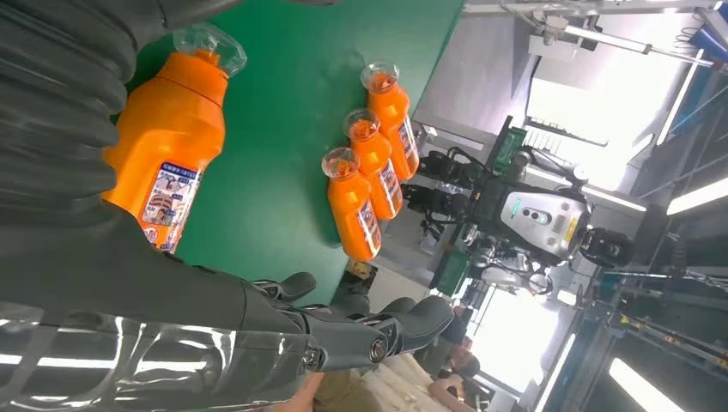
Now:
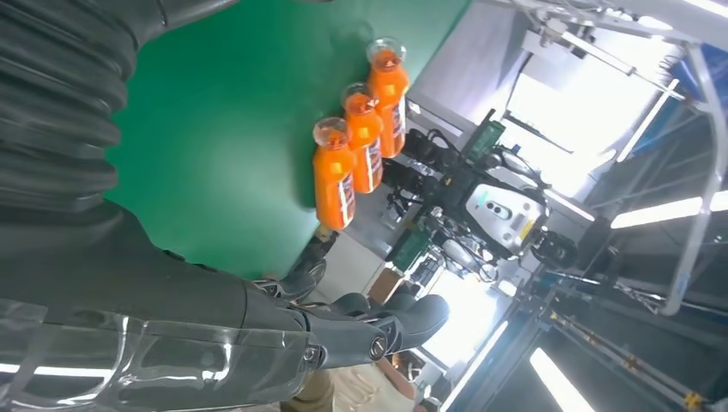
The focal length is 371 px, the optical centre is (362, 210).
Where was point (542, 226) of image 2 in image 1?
[586, 224]
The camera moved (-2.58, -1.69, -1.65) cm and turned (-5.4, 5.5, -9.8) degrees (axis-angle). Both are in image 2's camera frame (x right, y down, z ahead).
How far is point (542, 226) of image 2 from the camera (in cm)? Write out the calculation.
In image 1: (586, 224)
Lens distortion: small
With the camera's turn undone = (586, 224) rotated by (5.4, -5.5, 9.8) degrees = (537, 222)
Shift in x = 537 - 542 = -5 px, too small to triangulate
Estimated depth: about 179.6 cm
